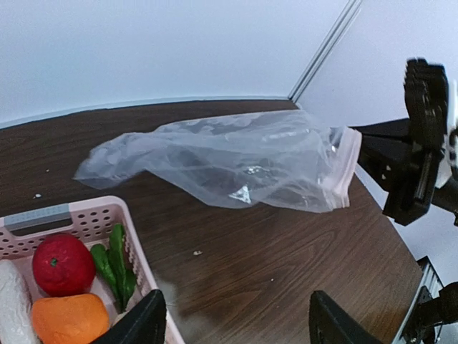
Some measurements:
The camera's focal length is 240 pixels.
If this photo were mirrored side-to-side, on which side of centre would the red fruit at pixel [62, 263] be: right or left? Right.
To slide the red fruit at pixel [62, 263] toward the centre of the photo, which side of it should I push, right or left? Left.
